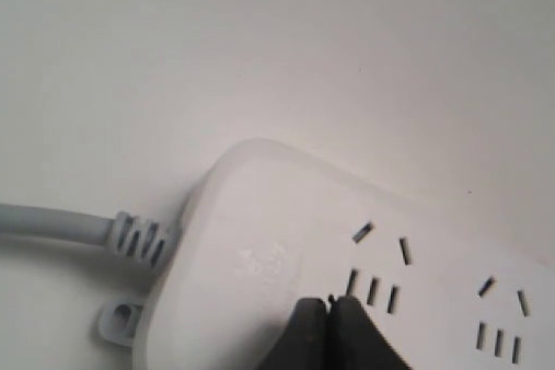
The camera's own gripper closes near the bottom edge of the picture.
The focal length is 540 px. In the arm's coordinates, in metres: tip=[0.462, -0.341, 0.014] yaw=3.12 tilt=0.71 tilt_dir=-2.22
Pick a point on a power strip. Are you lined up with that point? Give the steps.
Power strip: pixel (247, 253)
Where the gripper would land if lowered straight down: (258, 351)
Offset right in the picture ~ -0.013 m
Offset up in the picture ~ 0.026 m
Picture right, in the arm's axes = (cos(yaw), sin(yaw)) = (cos(3.12), sin(3.12)) = (-1.000, 0.022)
Picture up, in the arm's axes = (-sin(yaw), cos(yaw)) = (-0.022, -1.000)
Move = offset right * picture right + offset up * picture up = -0.013 * (-1.000, 0.022) + 0.026 * (-0.022, -1.000) = (0.012, -0.026) m
New position = tip + move = (0.462, -0.341) + (0.012, -0.026) = (0.474, -0.367) m
Length of the move = sqrt(0.012**2 + (-0.026)**2) = 0.029 m
Lined up (within 0.02 m)? 0.029 >= 0.02, so no
